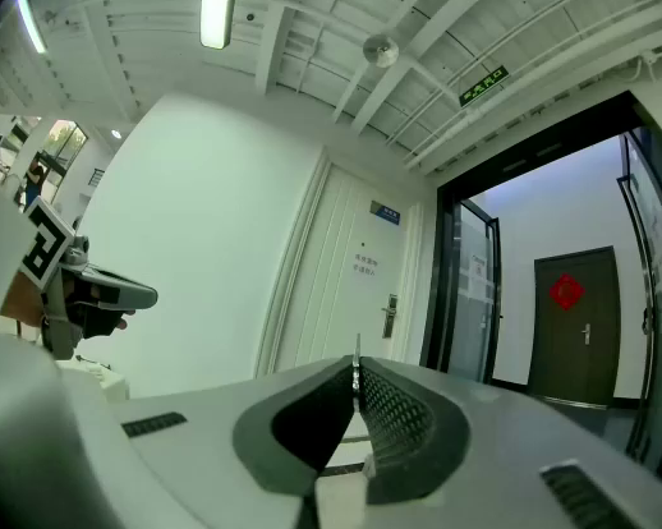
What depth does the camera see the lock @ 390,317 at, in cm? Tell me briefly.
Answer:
Looks like 137 cm.
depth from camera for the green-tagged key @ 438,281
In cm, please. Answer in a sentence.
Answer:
There isn't a green-tagged key in this view.
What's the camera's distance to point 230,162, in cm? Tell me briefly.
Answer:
Somewhere near 112 cm.
